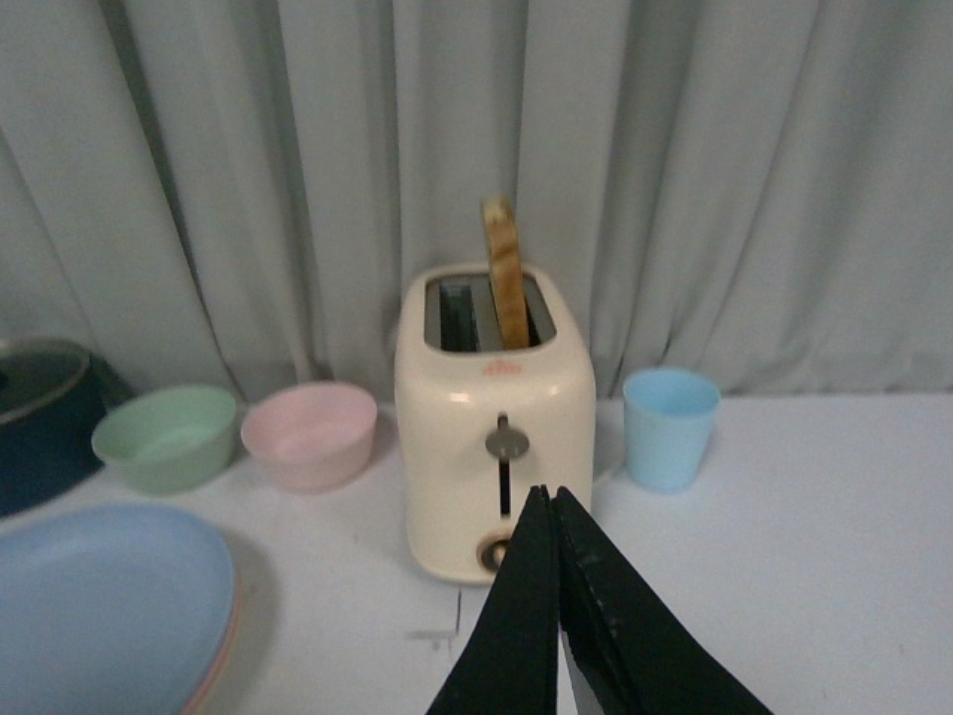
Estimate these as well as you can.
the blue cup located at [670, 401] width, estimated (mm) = 64
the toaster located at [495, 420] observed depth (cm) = 34.1
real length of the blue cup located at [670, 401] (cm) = 10.3
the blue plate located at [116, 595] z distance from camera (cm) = 40.5
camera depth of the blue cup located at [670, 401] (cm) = 50.7
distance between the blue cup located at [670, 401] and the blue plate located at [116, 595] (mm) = 445
